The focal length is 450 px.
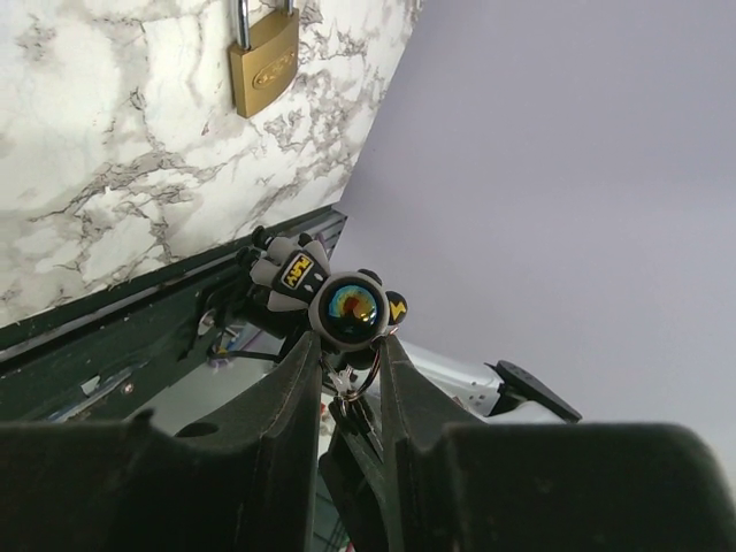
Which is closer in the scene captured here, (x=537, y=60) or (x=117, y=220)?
(x=117, y=220)

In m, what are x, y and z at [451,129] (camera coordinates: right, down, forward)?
(0.123, -0.234, 0.690)

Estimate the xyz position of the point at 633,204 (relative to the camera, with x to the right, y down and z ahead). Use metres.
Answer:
(0.384, -0.114, 0.655)

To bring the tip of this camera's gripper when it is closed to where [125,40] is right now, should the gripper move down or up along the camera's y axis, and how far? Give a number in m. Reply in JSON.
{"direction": "up", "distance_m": 0.132}

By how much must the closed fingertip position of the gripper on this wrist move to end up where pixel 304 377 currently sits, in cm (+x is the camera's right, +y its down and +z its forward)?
(-0.9, 0.3, -4.9)

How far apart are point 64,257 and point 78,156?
0.058 metres

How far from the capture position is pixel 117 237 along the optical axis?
0.275 metres

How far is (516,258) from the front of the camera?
72.1 cm

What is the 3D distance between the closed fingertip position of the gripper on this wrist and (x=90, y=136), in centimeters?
17.3

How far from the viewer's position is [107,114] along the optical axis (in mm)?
221

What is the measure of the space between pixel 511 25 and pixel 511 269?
1.173ft

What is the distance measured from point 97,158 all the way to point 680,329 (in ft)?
2.566

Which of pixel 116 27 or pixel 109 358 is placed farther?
pixel 109 358

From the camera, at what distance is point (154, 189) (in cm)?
28.4

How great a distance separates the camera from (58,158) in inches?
8.18

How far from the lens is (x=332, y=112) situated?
1.655ft

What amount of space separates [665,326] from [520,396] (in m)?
0.352

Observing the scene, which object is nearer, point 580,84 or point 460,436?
point 460,436

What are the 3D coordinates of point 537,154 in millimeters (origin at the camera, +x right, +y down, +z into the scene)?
(249, -190, 670)

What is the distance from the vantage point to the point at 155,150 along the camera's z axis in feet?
0.874

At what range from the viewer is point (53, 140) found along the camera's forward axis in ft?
0.659

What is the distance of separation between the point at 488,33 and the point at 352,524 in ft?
2.171

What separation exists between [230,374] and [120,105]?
1.481ft

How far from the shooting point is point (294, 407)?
8.4cm

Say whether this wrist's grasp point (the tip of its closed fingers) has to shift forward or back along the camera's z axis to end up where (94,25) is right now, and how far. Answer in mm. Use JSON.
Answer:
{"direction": "forward", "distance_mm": 43}

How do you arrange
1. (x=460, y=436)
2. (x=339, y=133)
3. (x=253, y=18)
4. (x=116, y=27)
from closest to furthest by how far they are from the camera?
(x=460, y=436) → (x=116, y=27) → (x=253, y=18) → (x=339, y=133)

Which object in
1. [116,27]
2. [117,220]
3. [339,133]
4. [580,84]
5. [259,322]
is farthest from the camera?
[580,84]
